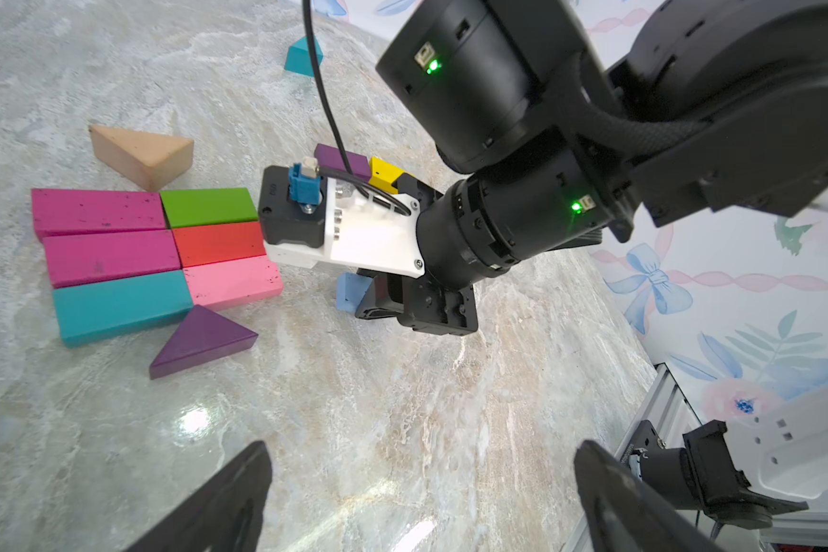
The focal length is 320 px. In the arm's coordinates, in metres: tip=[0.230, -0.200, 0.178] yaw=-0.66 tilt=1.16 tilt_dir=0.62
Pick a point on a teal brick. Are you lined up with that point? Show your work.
Teal brick: at (121, 304)
Spot straight below the gripper: (283, 483)
Gap right in the picture ≈ -0.118 m
Gap up in the picture ≈ 0.082 m
Picture right, in the arm's axes = (cos(yaw), sin(yaw)) = (cos(-0.66), sin(-0.66)) = (0.790, -0.613)
Picture up, in the arm's axes = (-sin(yaw), cos(yaw)) = (0.613, 0.790)
Move = gap right × picture right + gap up × picture up = -0.118 × (0.790, -0.613) + 0.082 × (0.613, 0.790) = (-0.043, 0.137) m
New position = tip + move = (0.230, -0.200) + (-0.043, 0.137) = (0.187, -0.063) m
Length of the move = √((-0.043)² + 0.137²) = 0.144 m
Lined up (within 0.02 m)? 0.144 ≥ 0.02, so no
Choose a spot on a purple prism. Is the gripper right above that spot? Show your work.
Purple prism: at (199, 340)
Spot straight below the gripper: (283, 483)
Gap right in the picture ≈ -0.073 m
Gap up in the picture ≈ 0.066 m
Picture right, in the arm's axes = (cos(yaw), sin(yaw)) = (cos(-0.66), sin(-0.66)) = (0.790, -0.613)
Picture up, in the arm's axes = (-sin(yaw), cos(yaw)) = (0.613, 0.790)
Move = gap right × picture right + gap up × picture up = -0.073 × (0.790, -0.613) + 0.066 × (0.613, 0.790) = (-0.017, 0.097) m
New position = tip + move = (0.230, -0.200) + (-0.017, 0.097) = (0.213, -0.103) m
Length of the move = √((-0.017)² + 0.097²) = 0.098 m
Lined up (within 0.02 m)? 0.098 ≥ 0.02, so no
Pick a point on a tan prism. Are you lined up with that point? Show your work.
Tan prism: at (143, 155)
Spot straight below the gripper: (283, 483)
Gap right in the picture ≈ -0.145 m
Gap up in the picture ≈ 0.176 m
Picture right, in the arm's axes = (cos(yaw), sin(yaw)) = (cos(-0.66), sin(-0.66)) = (0.790, -0.613)
Picture up, in the arm's axes = (-sin(yaw), cos(yaw)) = (0.613, 0.790)
Move = gap right × picture right + gap up × picture up = -0.145 × (0.790, -0.613) + 0.176 × (0.613, 0.790) = (-0.007, 0.228) m
New position = tip + move = (0.230, -0.200) + (-0.007, 0.228) = (0.223, 0.028) m
Length of the move = √((-0.007)² + 0.228²) = 0.228 m
Lined up (within 0.02 m)? 0.228 ≥ 0.02, so no
